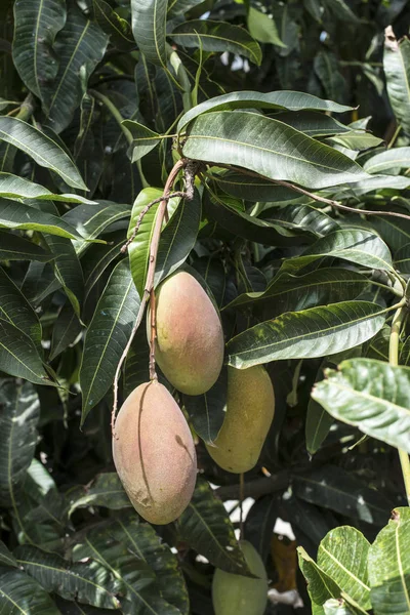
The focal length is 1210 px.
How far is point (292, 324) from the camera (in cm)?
103.9
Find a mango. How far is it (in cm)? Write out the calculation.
Pixel: (155, 453)
Edges: (145, 382), (165, 523)
Span in pixels = √((165 − 145)² + (523 − 382)²) = 142 px
Real span ≈ 11.1 cm
Depth = focal length × real span ÷ span in pixels = 1210 × 11.1 ÷ 142 = 94.6 cm
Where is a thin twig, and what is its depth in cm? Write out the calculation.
Pixel: (148, 281)
Edges: (113, 437), (178, 160)
Span in pixels = √((178 − 113)² + (437 − 160)²) = 285 px
Real span ≈ 24.1 cm
Depth = focal length × real span ÷ span in pixels = 1210 × 24.1 ÷ 285 = 102.3 cm
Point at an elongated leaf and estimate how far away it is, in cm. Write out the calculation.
Pixel: (269, 150)
Edges: (189, 129), (365, 176)
Span in pixels = √((365 − 189)² + (176 − 129)²) = 182 px
Real span ≈ 15.2 cm
Depth = focal length × real span ÷ span in pixels = 1210 × 15.2 ÷ 182 = 101.1 cm
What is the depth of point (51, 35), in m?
1.248
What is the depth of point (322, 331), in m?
1.039
